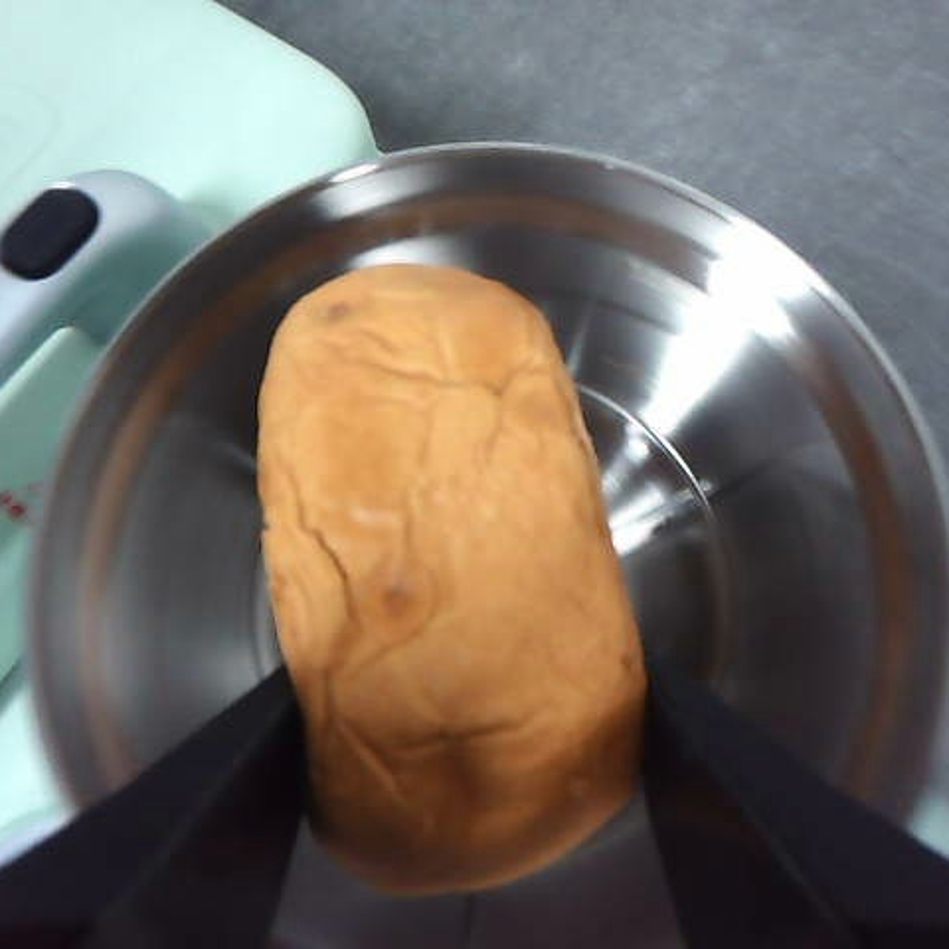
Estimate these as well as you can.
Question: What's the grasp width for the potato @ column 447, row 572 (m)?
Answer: Around 0.043m across.

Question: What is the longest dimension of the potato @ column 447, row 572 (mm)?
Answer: Around 83mm long.

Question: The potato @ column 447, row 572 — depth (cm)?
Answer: It's about 10.5cm away.

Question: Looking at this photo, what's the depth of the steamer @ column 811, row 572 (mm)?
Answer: Maybe 162mm.

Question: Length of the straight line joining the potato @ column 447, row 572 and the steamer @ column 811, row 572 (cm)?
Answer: Roughly 8.6cm in a straight line.

